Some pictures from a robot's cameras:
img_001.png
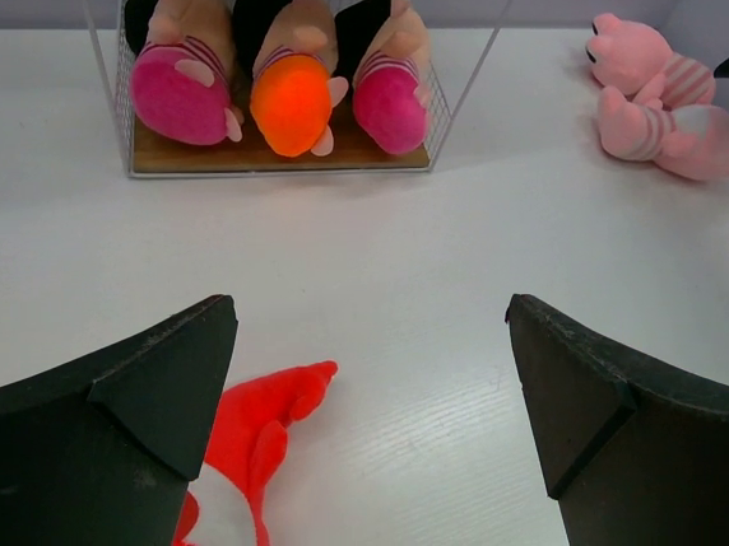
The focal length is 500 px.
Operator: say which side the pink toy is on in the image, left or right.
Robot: right
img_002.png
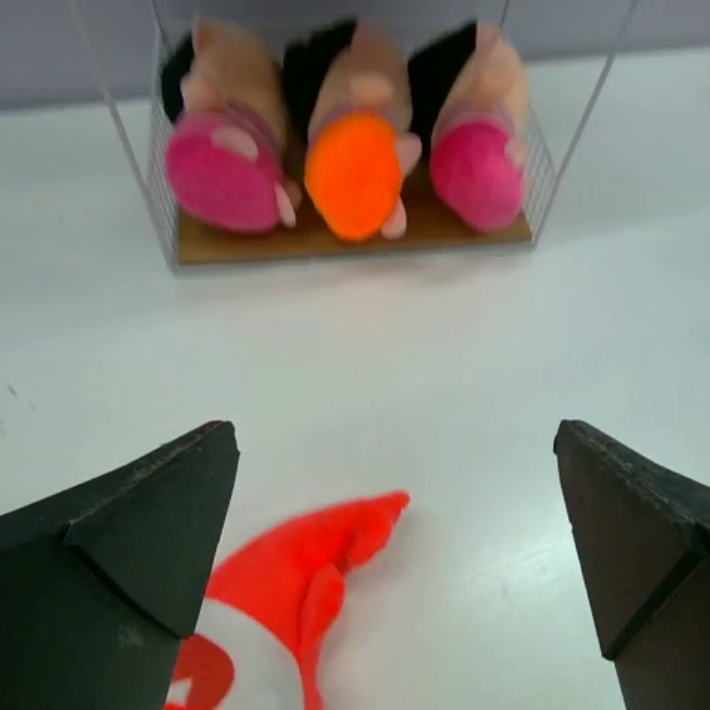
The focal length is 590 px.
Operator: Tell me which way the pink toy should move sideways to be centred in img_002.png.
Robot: right
